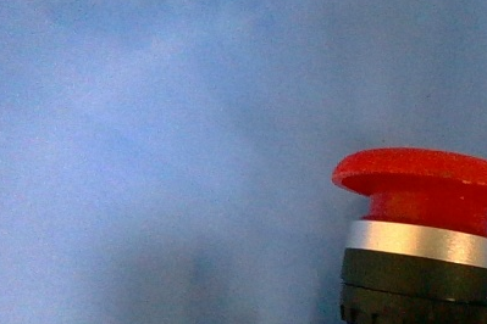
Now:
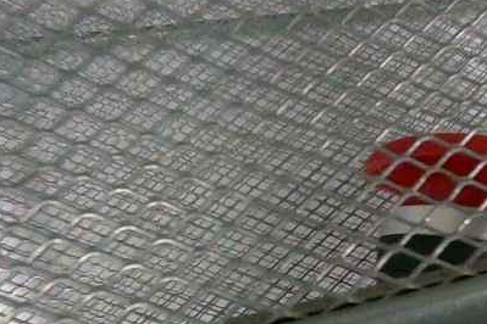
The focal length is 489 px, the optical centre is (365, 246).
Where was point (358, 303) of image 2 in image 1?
moved
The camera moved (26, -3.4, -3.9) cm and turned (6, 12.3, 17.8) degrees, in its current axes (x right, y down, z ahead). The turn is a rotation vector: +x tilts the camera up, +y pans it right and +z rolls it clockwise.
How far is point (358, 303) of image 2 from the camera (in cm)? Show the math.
Match in image 1: it moved, so can't triangulate
Estimated depth ≈ 7.7 cm
